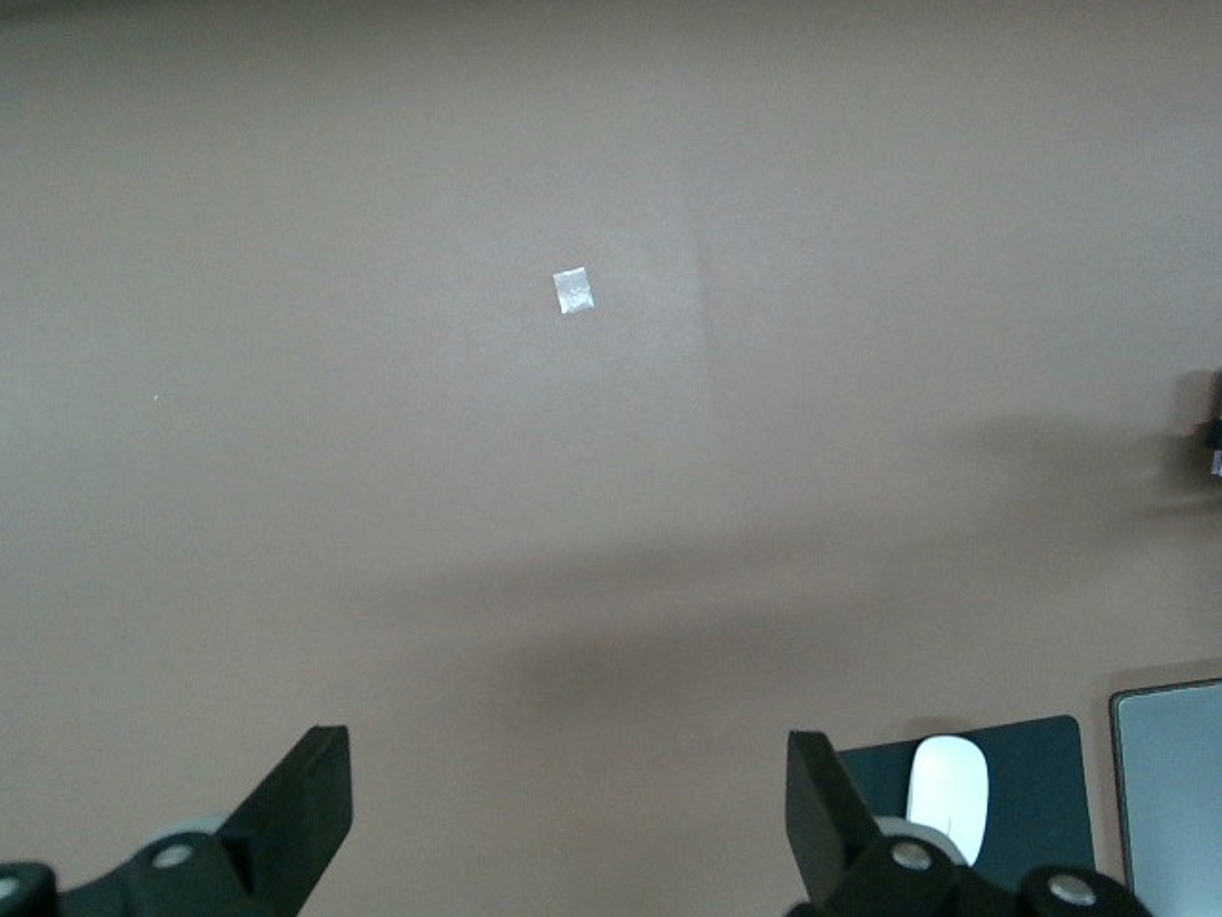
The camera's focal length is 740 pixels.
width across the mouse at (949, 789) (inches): 2.3
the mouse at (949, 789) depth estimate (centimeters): 56.3
